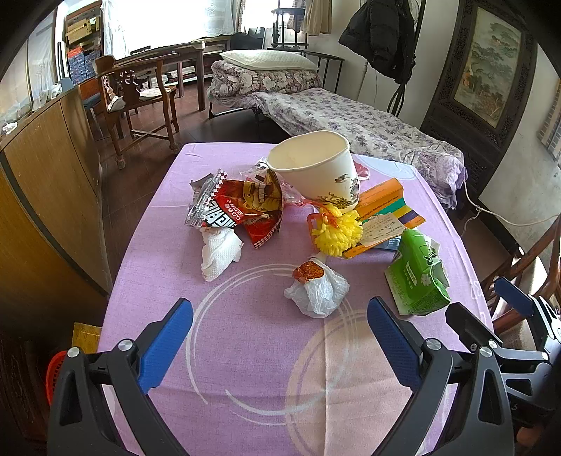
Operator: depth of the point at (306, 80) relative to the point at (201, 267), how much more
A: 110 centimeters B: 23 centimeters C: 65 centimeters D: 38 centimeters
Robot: A
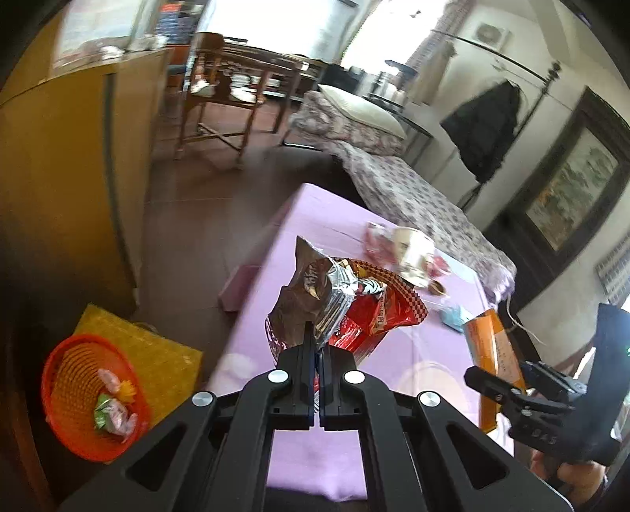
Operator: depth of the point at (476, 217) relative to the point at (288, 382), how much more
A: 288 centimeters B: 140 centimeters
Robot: B
